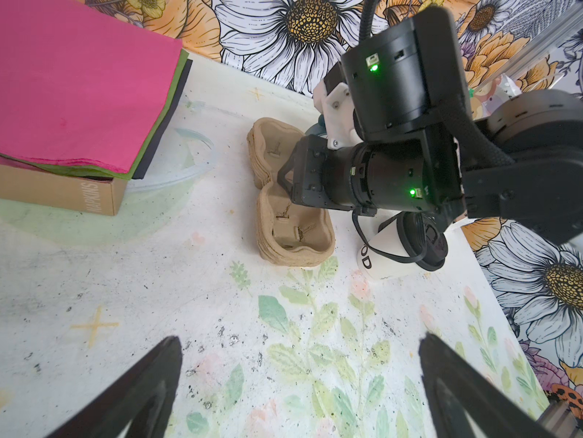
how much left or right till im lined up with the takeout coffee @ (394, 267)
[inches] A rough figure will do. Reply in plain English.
The TCP must translate sideways to align with the takeout coffee @ (394, 267), by 5 inches to the right.

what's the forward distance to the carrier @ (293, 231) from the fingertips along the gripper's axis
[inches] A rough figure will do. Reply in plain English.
To be level with the carrier @ (293, 231), the gripper must still advance 9 inches.

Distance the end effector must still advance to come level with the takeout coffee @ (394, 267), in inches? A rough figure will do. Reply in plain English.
To be level with the takeout coffee @ (394, 267), the gripper must still advance 9 inches.

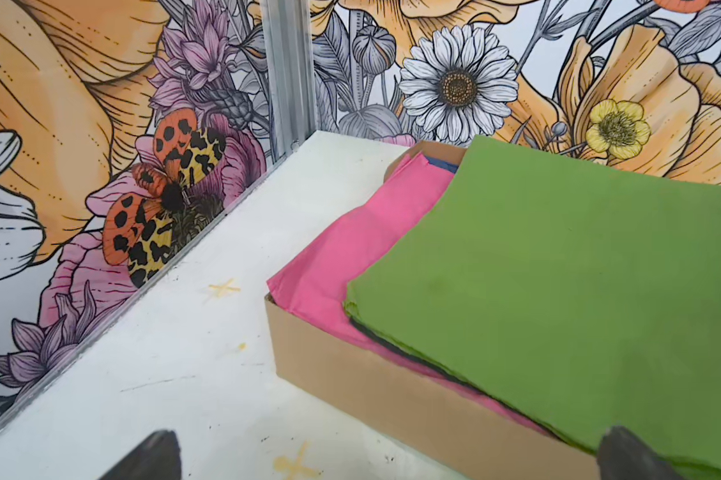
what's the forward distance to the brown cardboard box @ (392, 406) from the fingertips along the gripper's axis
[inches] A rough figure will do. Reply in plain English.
To be level with the brown cardboard box @ (392, 406), the gripper must still advance 3 inches.

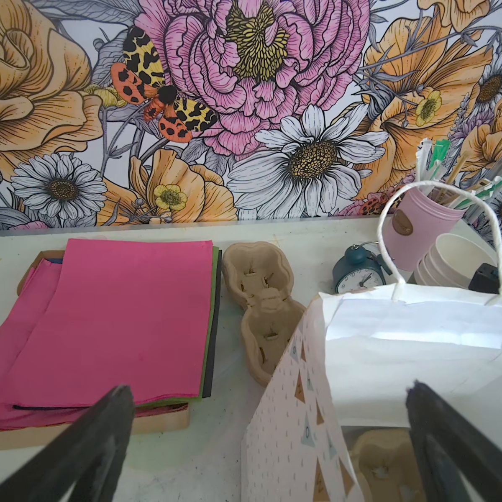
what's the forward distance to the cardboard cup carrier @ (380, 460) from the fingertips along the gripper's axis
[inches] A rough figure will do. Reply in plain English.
To be level with the cardboard cup carrier @ (380, 460), the gripper must still advance 5 inches.

